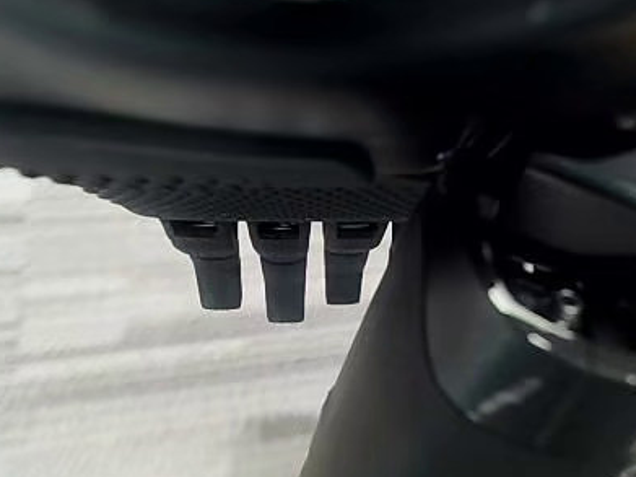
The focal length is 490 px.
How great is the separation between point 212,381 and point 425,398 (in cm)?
51.5

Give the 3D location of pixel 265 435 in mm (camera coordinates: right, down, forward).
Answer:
(-56, 214, 525)

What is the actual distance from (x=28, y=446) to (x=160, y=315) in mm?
178

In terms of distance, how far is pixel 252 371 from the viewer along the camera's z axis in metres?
0.55

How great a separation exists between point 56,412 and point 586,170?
22.68 inches

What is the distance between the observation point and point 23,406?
20.00 inches

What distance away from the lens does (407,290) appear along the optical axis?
0.06 m

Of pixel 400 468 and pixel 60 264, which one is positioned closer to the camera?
pixel 400 468

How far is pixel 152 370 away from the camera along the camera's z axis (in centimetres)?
53.5

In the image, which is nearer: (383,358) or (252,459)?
(383,358)

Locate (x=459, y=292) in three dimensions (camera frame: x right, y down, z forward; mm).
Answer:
(16, 6, 56)

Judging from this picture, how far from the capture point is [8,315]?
0.54 m

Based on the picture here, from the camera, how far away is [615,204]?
0.05 m

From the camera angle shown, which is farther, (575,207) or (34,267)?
(34,267)

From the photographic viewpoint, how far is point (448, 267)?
58 mm

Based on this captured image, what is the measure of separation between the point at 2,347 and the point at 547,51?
1.997 feet

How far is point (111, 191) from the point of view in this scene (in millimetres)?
73

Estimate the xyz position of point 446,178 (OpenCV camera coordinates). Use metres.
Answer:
(0.016, -0.007, 0.062)

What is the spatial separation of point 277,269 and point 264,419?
436 mm

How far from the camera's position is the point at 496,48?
0.156ft

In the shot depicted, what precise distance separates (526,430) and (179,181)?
53mm
